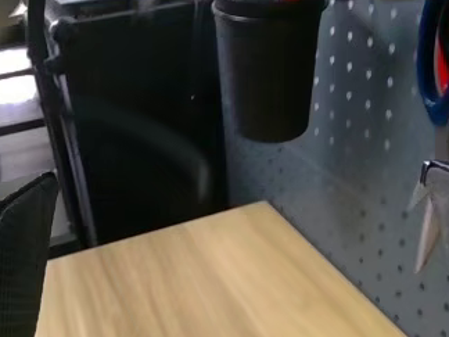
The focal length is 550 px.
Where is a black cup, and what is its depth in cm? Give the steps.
Location: (268, 52)
Edges: (218, 49), (314, 61)
Size in the image = √((314 − 218)² + (61 − 49)²) = 97 px
True size ≈ 7.0 cm
Depth = focal length × true size ÷ size in the image = 550 × 7.0 ÷ 97 = 39.7 cm
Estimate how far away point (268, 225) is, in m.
0.587
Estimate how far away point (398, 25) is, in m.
0.362
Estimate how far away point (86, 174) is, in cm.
81.0
